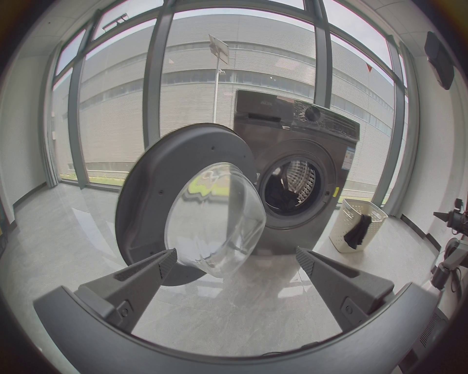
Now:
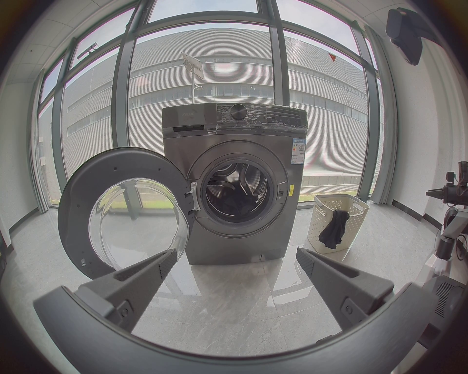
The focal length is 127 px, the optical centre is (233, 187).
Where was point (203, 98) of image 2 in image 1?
[246, 86]
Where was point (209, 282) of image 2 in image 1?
[245, 271]
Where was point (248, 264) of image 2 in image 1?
[283, 255]
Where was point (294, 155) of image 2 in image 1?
[345, 162]
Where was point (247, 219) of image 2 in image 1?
[293, 213]
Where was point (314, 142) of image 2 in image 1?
hidden
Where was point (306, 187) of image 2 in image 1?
hidden
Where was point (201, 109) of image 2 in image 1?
[278, 102]
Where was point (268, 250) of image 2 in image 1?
[301, 244]
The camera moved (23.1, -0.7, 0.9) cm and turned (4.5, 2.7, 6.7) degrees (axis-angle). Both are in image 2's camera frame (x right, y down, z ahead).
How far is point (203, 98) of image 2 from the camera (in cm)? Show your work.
Match in image 1: (246, 86)
Lens distortion: too large to triangulate
Depth ≈ 92.6 cm
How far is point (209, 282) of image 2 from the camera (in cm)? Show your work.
Match in image 1: (245, 271)
Lens distortion: too large to triangulate
Depth ≈ 58.9 cm
